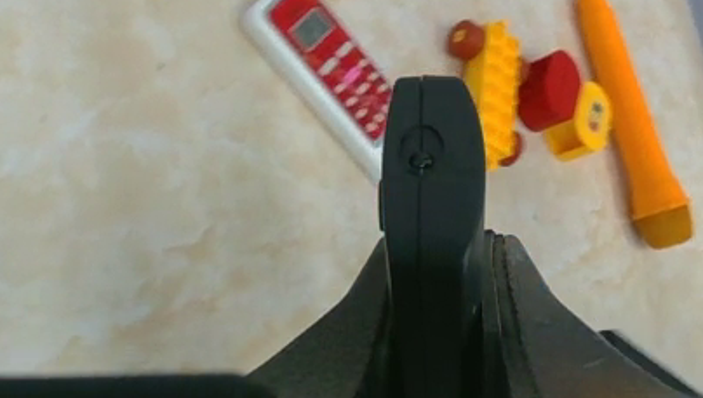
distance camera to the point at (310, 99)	0.433 metres
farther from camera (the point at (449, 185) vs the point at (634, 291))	the point at (634, 291)
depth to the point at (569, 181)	0.579 metres
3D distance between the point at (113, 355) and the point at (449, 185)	0.279 metres
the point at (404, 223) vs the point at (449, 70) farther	the point at (449, 70)
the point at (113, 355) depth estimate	0.344 metres
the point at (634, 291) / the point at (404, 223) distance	0.551 metres
